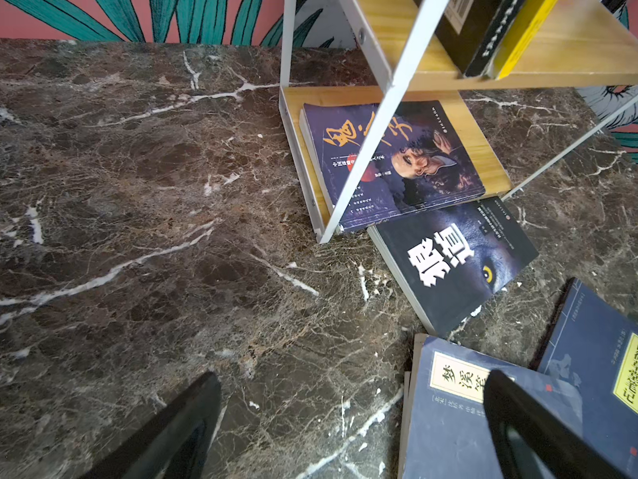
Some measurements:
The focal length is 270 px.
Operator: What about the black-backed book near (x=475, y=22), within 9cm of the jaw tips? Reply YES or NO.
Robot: NO
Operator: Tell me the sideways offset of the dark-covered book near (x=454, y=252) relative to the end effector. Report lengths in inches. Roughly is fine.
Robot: Should be 5in to the right.
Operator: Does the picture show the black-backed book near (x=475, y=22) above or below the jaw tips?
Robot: The black-backed book near (x=475, y=22) appears above the jaw tips in the picture.
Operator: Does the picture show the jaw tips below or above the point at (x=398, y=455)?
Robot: The jaw tips appear above the point at (x=398, y=455) in the picture.
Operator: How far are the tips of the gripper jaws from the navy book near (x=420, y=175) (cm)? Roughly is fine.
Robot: I'd put it at 28cm.
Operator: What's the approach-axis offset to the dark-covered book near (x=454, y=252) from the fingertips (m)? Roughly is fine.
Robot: Looks like 0.23m.
